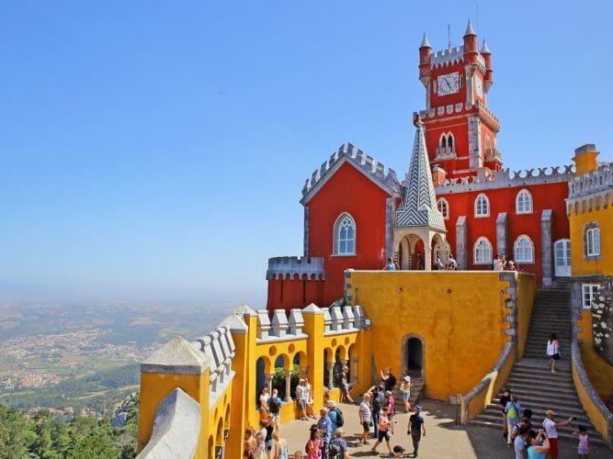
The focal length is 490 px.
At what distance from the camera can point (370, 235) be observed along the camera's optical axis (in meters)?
24.4

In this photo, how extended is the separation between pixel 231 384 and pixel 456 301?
387 inches

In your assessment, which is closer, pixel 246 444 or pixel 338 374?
pixel 246 444

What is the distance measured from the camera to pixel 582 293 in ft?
59.4

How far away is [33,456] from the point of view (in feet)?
158

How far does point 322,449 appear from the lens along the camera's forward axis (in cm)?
1122

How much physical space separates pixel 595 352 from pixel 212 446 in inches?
568

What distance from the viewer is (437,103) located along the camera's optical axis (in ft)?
113

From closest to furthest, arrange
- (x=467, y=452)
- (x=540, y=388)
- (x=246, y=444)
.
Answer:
(x=246, y=444)
(x=467, y=452)
(x=540, y=388)

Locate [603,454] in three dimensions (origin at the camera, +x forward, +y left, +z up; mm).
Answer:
(13077, -7947, -6041)

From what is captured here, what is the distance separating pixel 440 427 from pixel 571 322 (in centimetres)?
776

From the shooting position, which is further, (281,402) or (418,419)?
(281,402)

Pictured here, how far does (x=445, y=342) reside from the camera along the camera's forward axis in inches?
721

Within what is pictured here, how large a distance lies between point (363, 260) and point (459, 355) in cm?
767

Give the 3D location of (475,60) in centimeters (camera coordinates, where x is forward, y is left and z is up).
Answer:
(3285, -1138, 1141)

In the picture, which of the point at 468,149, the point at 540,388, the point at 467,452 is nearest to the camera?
the point at 467,452

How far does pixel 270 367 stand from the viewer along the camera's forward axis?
14.9 metres

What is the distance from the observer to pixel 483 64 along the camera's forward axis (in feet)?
115

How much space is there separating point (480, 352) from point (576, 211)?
6764 millimetres

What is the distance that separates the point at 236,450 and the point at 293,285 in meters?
13.9

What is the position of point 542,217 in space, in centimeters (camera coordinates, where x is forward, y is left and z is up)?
(2438, -1179, 62)

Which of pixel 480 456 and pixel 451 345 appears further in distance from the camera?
pixel 451 345

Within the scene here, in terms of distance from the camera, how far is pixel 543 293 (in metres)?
22.0
